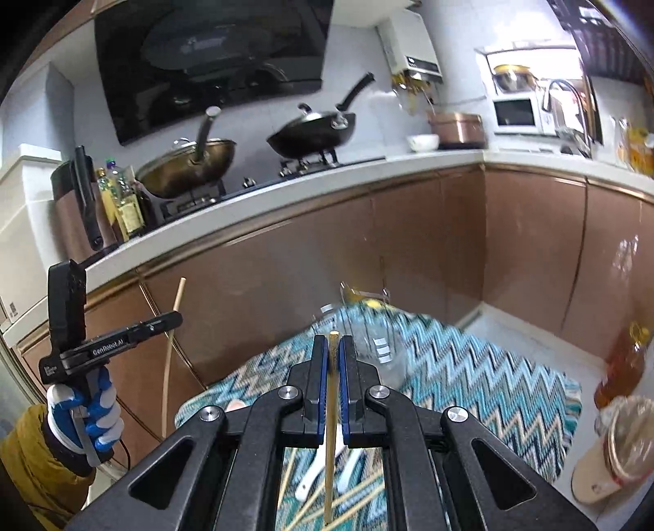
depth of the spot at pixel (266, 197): 48 centimeters
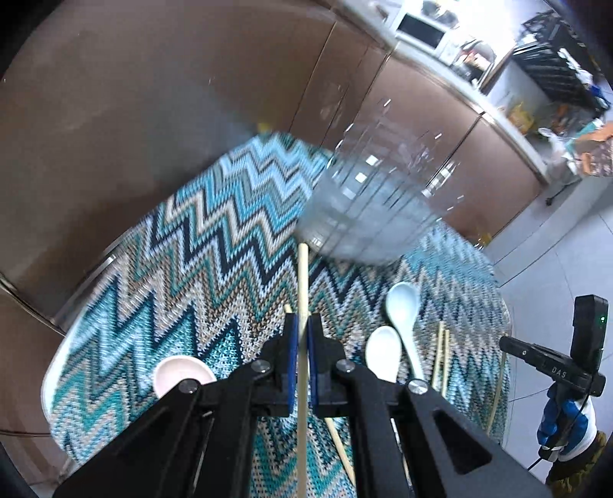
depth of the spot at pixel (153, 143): 19 centimeters
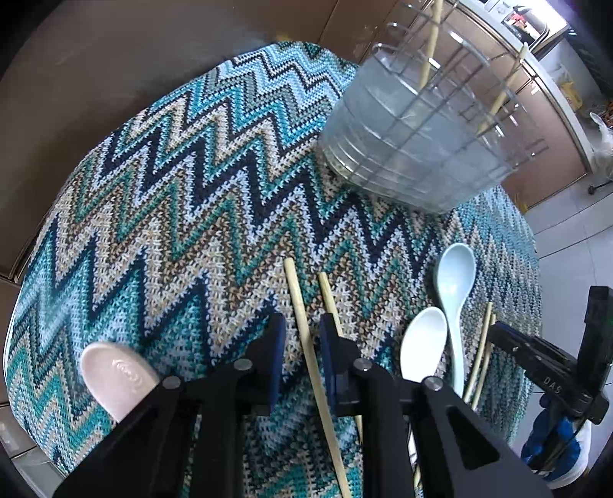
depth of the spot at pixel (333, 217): 16 centimeters
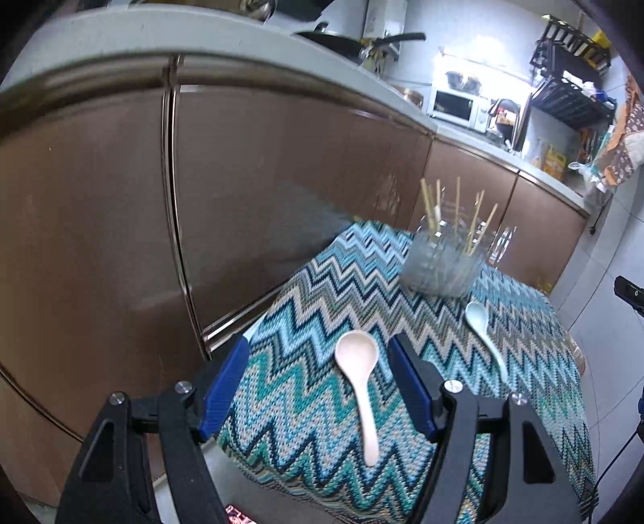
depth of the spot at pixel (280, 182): 31 centimeters
